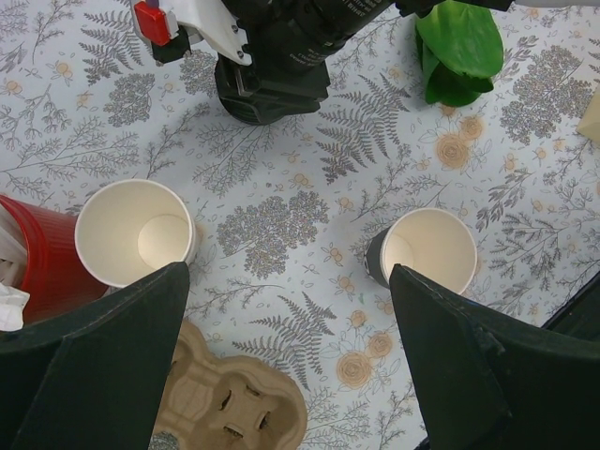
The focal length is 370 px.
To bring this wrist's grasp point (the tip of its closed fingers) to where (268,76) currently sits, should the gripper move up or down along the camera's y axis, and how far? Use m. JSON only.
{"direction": "up", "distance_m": 0.131}

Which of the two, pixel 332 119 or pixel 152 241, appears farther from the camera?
pixel 332 119

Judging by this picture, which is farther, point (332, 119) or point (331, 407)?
point (332, 119)

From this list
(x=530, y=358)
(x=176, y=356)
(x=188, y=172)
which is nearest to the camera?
(x=530, y=358)

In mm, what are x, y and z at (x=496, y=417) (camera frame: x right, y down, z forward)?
(41, 38, 73)

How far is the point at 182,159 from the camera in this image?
0.42 metres

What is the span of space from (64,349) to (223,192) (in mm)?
362

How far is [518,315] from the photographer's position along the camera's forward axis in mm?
443

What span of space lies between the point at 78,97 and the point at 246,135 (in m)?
0.20

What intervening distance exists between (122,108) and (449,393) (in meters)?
0.44

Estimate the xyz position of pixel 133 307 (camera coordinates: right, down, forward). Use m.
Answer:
(-0.043, 0.021, 0.099)

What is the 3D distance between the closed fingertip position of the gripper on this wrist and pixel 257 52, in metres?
0.19

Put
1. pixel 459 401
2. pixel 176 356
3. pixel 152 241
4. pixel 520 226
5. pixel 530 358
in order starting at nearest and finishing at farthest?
pixel 530 358
pixel 459 401
pixel 176 356
pixel 152 241
pixel 520 226

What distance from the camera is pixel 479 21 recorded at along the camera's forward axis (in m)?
0.40

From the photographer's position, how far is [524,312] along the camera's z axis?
44.4 centimetres

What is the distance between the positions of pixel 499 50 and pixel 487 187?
0.16m

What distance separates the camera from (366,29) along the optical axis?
0.46 metres

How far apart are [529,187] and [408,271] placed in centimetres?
42.4

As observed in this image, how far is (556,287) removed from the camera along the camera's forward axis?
0.45 m

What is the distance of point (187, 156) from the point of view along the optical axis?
424mm

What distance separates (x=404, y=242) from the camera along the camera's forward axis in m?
0.43

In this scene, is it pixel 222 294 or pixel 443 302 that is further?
pixel 222 294

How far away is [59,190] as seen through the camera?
40.7 centimetres

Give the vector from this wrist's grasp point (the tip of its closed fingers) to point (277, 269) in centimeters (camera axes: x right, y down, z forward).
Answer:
(-1.5, 2.9, 27.2)

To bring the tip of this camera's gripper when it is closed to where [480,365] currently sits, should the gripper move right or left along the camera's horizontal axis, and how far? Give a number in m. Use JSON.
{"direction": "right", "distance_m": 0.042}

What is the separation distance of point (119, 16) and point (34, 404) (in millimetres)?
495

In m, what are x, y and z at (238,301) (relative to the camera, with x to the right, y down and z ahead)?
(-0.061, 0.082, 0.413)
